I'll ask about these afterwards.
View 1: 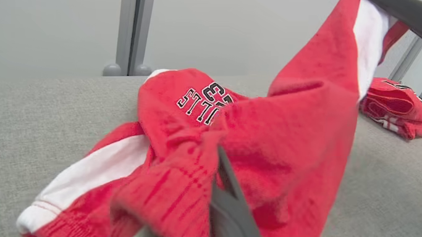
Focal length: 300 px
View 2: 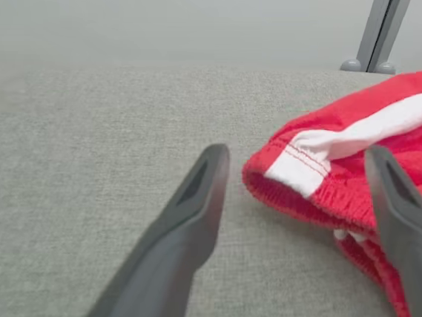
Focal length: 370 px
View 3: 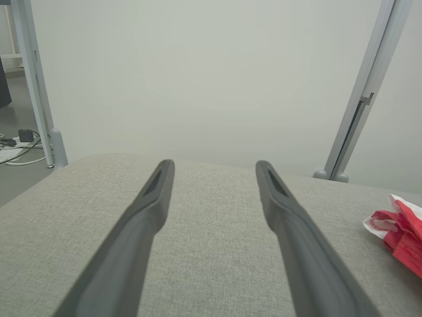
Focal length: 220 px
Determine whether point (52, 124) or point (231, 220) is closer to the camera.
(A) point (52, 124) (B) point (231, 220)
(B)

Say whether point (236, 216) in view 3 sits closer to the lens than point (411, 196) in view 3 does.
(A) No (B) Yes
(B)

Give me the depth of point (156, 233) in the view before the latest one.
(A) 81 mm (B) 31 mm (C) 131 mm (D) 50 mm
(A)

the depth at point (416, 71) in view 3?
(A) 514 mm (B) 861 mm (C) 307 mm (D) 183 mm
(A)

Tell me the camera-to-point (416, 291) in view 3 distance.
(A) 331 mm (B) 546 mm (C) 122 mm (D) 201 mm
(D)

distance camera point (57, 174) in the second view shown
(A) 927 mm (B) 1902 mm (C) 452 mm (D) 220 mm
(D)

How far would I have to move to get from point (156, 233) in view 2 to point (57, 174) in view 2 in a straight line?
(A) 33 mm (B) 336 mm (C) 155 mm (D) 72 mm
(C)

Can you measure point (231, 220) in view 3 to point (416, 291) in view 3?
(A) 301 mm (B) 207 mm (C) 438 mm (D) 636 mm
(B)

